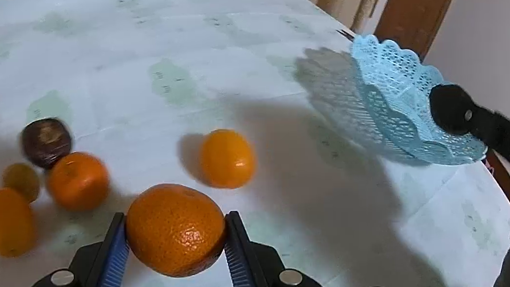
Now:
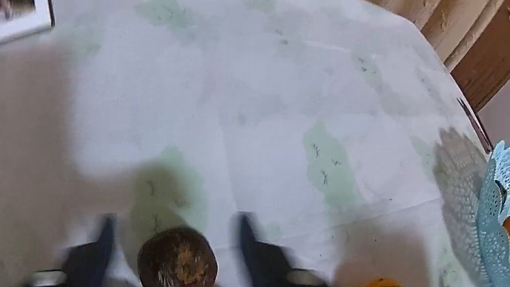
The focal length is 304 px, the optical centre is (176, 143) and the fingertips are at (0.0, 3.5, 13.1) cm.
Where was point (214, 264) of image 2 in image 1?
[67, 133]
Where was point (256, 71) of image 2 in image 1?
[116, 41]
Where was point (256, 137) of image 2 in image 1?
[110, 74]
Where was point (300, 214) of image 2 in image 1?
[145, 110]
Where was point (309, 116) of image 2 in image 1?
[157, 57]
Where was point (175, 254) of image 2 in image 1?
[39, 129]
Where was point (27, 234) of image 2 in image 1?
out of view
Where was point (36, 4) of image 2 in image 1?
out of view
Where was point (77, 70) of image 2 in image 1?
out of view
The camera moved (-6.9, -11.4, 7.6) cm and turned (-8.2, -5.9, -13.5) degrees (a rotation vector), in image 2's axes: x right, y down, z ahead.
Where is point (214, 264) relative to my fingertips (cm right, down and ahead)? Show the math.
In image 1: (67, 133)
Lens distortion: small
With the camera's turn undone = (67, 133) rotated by (8.2, 5.9, 13.5) degrees = (109, 69)
Disparity in y = 69 − 264 = -195 px
Pixels from centre = 69 − 143 = -74 px
Depth = (focal length × move down − pixels from centre × move ahead) ÷ disparity = (304 × (-11.4) − (-74) × 7.6) ÷ (-195) = (-3465.6 − (-562.4)) ÷ (-195) = -2903.2 ÷ (-195) = 14.9 cm
Right of the camera ≈ 2.0 cm
Down from the camera ≈ 6.3 cm
Offset = (right, down, depth) − fingertips = (2.0, 6.3, 14.9) − (0.0, 3.5, 13.1) = (2.0, 2.8, 1.8) cm
Is that point where the fingertips would close? no
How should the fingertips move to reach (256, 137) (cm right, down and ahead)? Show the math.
In image 1: (110, 74)
Lens distortion: small
With the camera's turn undone = (110, 74) rotated by (8.2, 5.9, 13.5) degrees = (163, 18)
Disparity in y = 18 − 137 = -119 px
Pixels from centre = 18 − 143 = -125 px
Depth = (focal length × move down − pixels from centre × move ahead) ÷ disparity = (304 × (-11.4) − (-125) × 7.6) ÷ (-119) = (-3465.6 − (-950)) ÷ (-119) = -2515.6 ÷ (-119) = 21.1 cm
Right of the camera = (x − centre x) × depth ÷ focal length = (256 − 176) × 21.1 ÷ 304 = 5.6 cm
Down from the camera = (y − centre y) × depth ÷ focal length = (137 − 143) × 21.1 ÷ 304 = -0.4 cm
Offset = (right, down, depth) − fingertips = (5.6, -0.4, 21.1) − (0.0, 3.5, 13.1) = (5.6, -3.9, 8.0) cm
Is that point where the fingertips would close? no
